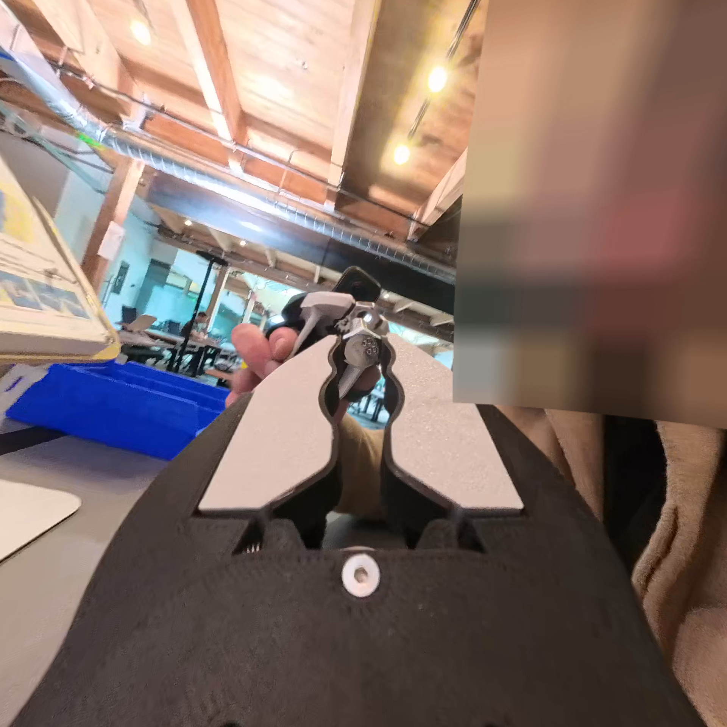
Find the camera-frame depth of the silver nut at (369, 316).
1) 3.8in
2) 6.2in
2
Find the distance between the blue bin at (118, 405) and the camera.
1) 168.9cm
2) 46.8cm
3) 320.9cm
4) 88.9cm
2
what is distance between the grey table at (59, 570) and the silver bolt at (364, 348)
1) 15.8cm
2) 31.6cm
2
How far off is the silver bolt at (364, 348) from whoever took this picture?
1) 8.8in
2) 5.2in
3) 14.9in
2
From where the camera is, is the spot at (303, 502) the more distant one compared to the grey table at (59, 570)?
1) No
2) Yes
1
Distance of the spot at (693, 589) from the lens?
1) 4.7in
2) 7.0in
2
